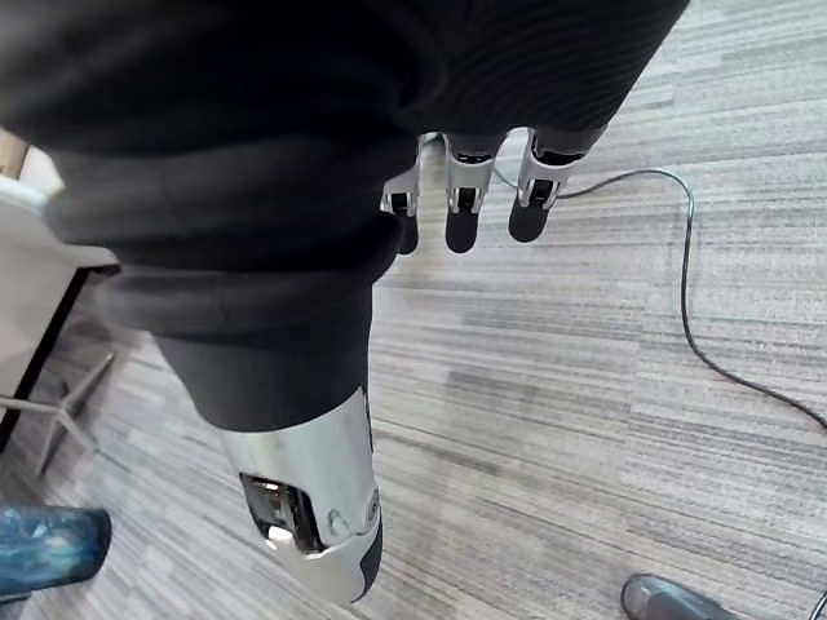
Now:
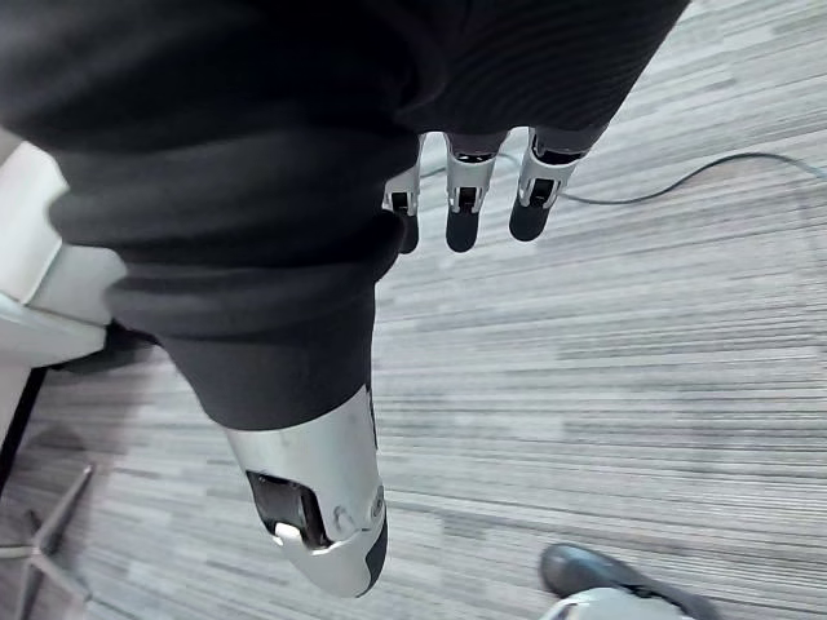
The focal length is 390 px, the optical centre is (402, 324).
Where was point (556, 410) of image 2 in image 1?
[446, 361]
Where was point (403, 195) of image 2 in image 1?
on the gripper
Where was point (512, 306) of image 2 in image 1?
[440, 275]
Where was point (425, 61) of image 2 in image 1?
on the gripper
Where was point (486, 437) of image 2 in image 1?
[393, 373]
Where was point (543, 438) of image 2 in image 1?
[431, 380]
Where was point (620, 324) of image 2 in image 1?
[511, 302]
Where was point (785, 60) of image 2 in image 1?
[721, 88]
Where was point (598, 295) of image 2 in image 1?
[504, 276]
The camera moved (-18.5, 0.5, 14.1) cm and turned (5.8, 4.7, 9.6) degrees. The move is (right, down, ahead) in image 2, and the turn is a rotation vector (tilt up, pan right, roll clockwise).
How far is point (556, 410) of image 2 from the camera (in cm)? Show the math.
In image 1: (446, 361)
Lens distortion: small
With the camera's turn undone = (446, 361) rotated by (-5.8, -4.7, -9.6) degrees = (423, 396)
Disparity in x = 423 - 556 = -133 px
Pixels from centre = 423 - 402 = 21 px
Depth = (focal length · move right - pixels from centre · move ahead) / disparity = (390 · (-18.5) - 21 · 14.1) / (-133) = (-7215 - 296.1) / (-133) = -7511.1 / (-133) = 56.5 cm
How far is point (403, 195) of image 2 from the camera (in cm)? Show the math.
In image 1: it moves with the camera, so can't triangulate
Estimated depth ≈ 15.1 cm
